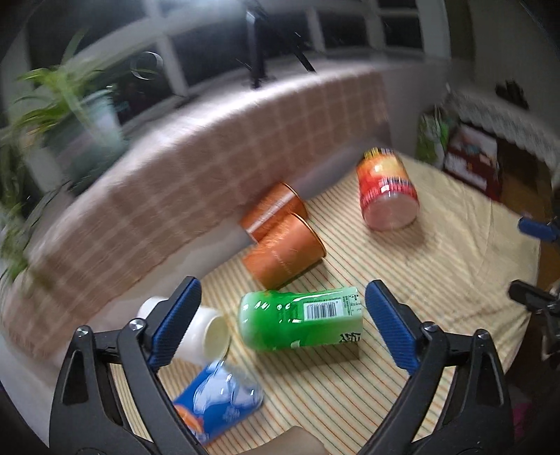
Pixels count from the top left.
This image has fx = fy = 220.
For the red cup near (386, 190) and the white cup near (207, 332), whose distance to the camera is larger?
the red cup
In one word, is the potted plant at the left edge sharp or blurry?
Blurry
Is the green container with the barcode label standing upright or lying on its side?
It is lying on its side.
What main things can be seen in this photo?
Several colourful cups or containers on a striped surface, a potted plant, windows and dark gripper fingers are in view.
